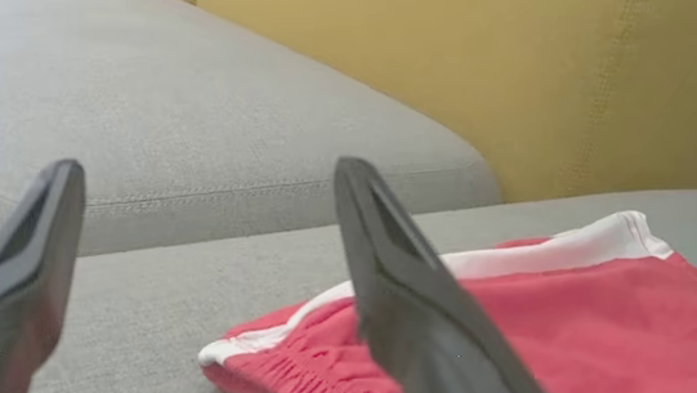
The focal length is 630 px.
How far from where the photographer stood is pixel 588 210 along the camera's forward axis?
0.555 metres

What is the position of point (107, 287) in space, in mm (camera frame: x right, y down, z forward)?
(-118, 46, 301)

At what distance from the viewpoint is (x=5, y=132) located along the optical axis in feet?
1.731

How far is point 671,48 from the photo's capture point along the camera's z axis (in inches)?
27.93

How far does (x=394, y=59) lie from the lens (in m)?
0.919

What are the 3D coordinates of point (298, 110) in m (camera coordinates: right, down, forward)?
(-0.055, -0.094, 0.691)

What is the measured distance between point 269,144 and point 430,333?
1.743 ft

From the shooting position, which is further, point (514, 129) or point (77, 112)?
point (514, 129)

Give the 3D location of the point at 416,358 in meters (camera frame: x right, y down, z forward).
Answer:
(0.008, 0.020, 0.083)

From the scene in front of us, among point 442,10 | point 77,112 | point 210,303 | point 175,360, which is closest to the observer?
point 175,360

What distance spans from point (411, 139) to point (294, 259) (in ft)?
1.231

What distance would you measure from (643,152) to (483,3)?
23.9cm

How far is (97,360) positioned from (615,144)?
63.1 cm

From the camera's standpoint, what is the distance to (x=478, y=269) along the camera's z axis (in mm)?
306

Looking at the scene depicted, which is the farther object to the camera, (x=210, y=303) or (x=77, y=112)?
(x=77, y=112)

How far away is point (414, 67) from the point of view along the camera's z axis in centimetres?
89.0

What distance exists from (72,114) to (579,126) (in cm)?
52.8

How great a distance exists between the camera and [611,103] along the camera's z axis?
2.356 ft

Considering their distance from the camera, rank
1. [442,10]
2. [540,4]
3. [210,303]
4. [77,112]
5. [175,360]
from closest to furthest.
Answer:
[175,360] < [210,303] < [77,112] < [540,4] < [442,10]

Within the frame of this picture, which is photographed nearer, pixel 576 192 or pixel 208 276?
pixel 208 276

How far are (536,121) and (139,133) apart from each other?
440 millimetres

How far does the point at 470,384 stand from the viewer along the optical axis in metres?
0.076

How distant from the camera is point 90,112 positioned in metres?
0.576
